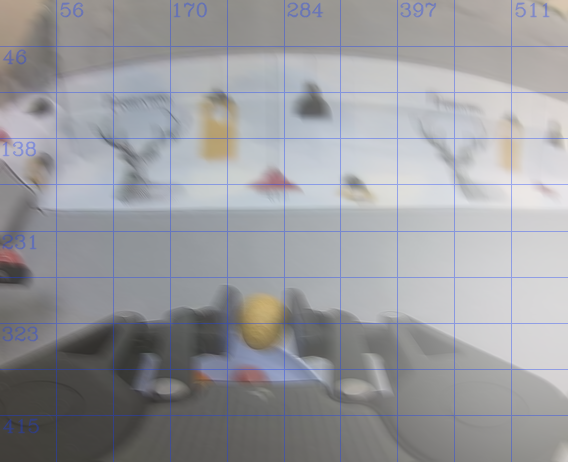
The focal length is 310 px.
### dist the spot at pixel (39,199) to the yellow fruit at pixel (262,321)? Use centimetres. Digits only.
54.8

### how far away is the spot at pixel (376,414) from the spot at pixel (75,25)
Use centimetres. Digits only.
69.9

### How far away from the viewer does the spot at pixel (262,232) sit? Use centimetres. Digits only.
43.4

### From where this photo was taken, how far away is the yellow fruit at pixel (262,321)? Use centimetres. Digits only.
11.9

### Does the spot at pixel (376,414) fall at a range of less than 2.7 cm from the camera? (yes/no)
no

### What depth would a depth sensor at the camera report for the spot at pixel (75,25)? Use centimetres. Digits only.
41.7

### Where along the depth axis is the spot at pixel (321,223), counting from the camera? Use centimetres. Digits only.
44.9

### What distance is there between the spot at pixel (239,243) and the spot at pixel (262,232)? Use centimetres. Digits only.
3.6

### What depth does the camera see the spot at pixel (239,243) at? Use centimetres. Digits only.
41.6

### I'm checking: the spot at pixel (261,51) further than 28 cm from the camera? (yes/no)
yes

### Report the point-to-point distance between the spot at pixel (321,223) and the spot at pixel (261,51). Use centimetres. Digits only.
31.1

